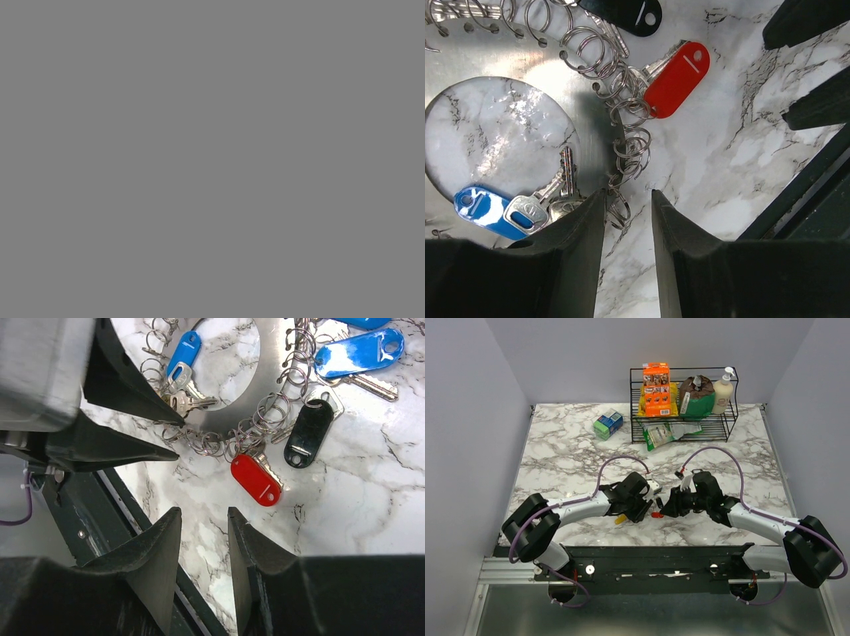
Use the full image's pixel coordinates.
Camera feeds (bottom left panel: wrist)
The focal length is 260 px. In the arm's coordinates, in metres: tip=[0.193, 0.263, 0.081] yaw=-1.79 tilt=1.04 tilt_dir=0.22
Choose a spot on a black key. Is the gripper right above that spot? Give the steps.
Black key: at (308, 433)
Spot straight below the gripper: (257, 504)
Gap right in the image: about 0.041 m
Gap up in the image: about 0.050 m
Image right, in the arm's axes = (cos(yaw), sin(yaw)) = (cos(-1.79), sin(-1.79)) = (-0.217, -0.976)
Image up, in the arm's axes = (-sin(yaw), cos(yaw)) = (0.976, -0.217)
Move = gap right * image right + gap up * image up = 0.041 * (-0.217, -0.976) + 0.050 * (0.976, -0.217) = (0.040, -0.051) m
Target = tip + move = (0.193, 0.263) + (0.040, -0.051) = (0.233, 0.212) m
Length of the move = sqrt(0.040^2 + (-0.051)^2) = 0.065 m
Lined up (within 0.02 m)? 0.065 >= 0.02, so no
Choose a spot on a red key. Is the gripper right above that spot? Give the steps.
Red key: at (256, 480)
Spot straight below the gripper: (257, 504)
Gap right in the image: about 0.001 m
Gap up in the image: about 0.020 m
Image right, in the arm's axes = (cos(yaw), sin(yaw)) = (cos(-1.79), sin(-1.79)) = (-0.217, -0.976)
Image up, in the arm's axes = (-sin(yaw), cos(yaw)) = (0.976, -0.217)
Move = gap right * image right + gap up * image up = 0.001 * (-0.217, -0.976) + 0.020 * (0.976, -0.217) = (0.019, -0.005) m
Target = tip + move = (0.193, 0.263) + (0.019, -0.005) = (0.212, 0.258) m
Length of the move = sqrt(0.019^2 + (-0.005)^2) = 0.01965 m
Lined up (within 0.02 m)? 0.01965 < 0.02, so yes
